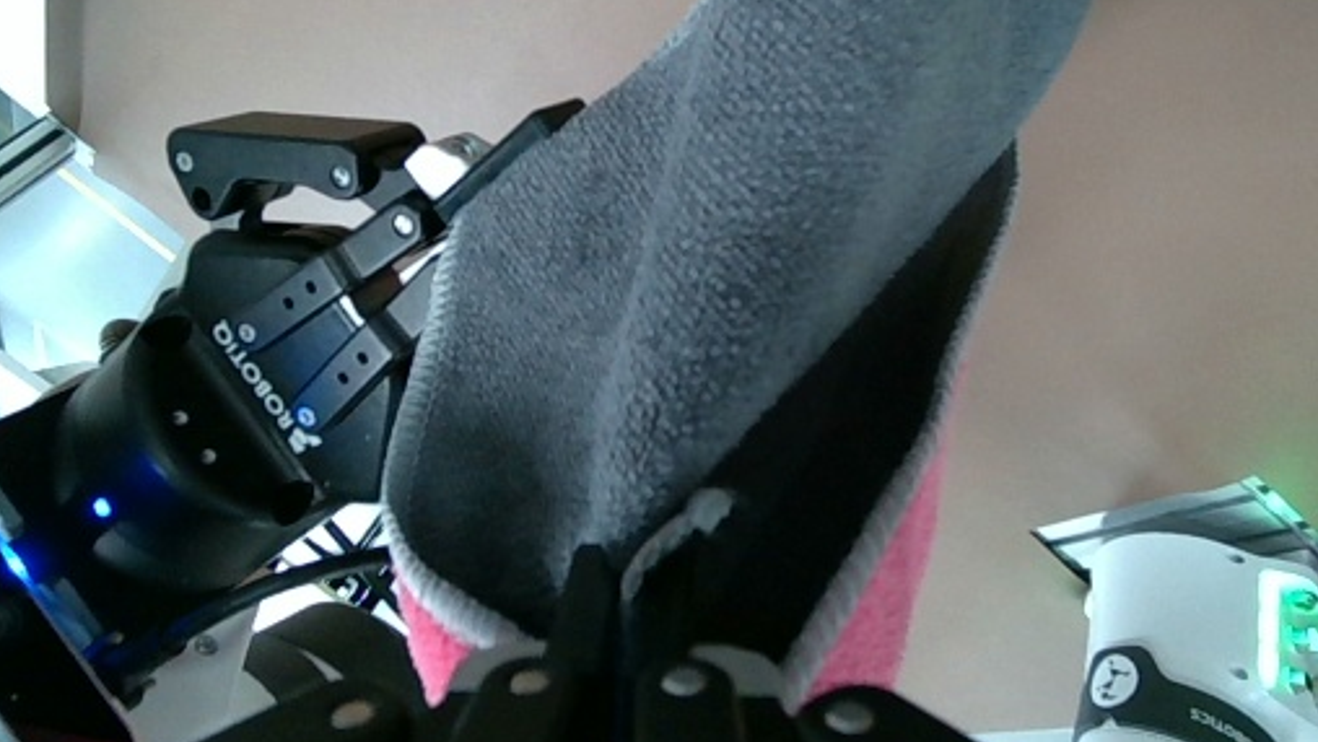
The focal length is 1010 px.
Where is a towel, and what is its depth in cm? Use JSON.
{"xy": [701, 312], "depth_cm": 15.8}
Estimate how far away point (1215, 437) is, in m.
0.640
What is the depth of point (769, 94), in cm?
15.7
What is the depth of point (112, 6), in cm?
88.3
